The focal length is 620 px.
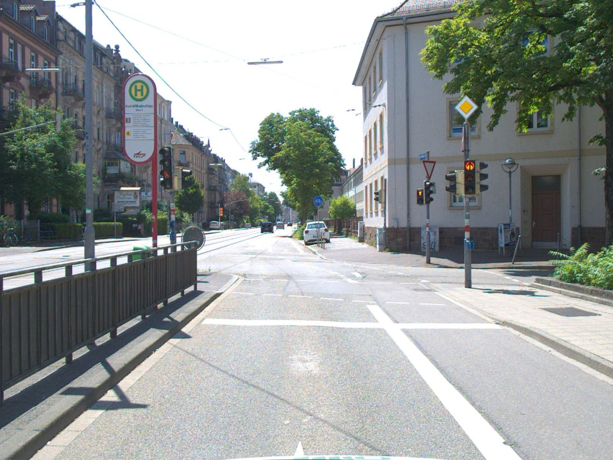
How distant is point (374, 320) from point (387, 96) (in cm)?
2020

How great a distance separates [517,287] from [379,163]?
1761cm

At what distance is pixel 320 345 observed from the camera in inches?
311

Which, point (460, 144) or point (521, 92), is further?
point (460, 144)

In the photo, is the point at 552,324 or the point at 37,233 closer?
the point at 552,324

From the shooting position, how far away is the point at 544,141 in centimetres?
2605

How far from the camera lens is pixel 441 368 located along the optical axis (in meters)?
6.82

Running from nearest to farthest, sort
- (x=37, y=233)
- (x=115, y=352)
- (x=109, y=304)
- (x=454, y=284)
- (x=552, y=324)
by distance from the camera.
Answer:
(x=115, y=352) → (x=109, y=304) → (x=552, y=324) → (x=454, y=284) → (x=37, y=233)

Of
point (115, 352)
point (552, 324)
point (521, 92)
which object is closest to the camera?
point (115, 352)

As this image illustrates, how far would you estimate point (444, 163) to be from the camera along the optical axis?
28.0 meters

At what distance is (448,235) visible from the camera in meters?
28.0

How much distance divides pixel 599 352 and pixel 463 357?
1.56 metres

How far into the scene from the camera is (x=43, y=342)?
17.8 ft

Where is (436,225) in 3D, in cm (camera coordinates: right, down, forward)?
(593, -21, 2820)

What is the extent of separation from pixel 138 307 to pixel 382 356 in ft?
11.4

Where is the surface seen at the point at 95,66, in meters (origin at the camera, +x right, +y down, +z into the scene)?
(-2.44, -1.80, 7.14)

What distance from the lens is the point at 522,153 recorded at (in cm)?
2663

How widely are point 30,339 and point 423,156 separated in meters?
20.7

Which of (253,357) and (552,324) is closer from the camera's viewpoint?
(253,357)

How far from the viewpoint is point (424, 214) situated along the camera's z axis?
2839 cm

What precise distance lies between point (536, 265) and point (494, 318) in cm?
1171

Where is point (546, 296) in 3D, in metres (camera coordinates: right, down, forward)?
(5.06, 1.34, 13.03)

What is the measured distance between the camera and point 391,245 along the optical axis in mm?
28816
